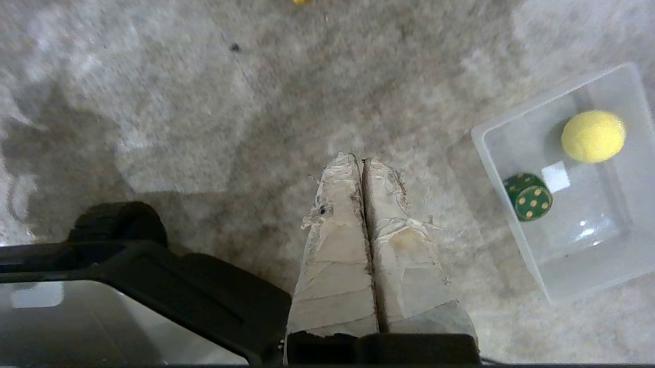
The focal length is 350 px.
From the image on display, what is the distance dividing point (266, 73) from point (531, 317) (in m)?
0.55

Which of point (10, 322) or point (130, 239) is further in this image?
point (130, 239)

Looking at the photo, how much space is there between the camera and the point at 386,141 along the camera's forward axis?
0.49m

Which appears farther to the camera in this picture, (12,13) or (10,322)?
(12,13)

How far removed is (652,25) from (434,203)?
13.36 inches

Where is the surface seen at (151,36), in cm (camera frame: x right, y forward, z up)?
(-23.6, 47.5, 19.8)

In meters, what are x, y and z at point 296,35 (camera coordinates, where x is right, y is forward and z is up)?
(-0.040, 0.461, 0.194)

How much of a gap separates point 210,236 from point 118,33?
1.019 ft

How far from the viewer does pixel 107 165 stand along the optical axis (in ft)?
1.74

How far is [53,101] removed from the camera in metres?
0.51

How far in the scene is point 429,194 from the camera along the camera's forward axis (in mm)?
506

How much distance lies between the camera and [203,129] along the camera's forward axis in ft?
1.66

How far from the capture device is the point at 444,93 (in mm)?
467

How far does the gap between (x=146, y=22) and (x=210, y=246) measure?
330 mm

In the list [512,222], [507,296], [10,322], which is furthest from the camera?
[507,296]

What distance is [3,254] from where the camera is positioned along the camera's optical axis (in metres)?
0.35

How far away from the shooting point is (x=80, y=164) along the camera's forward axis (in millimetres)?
533
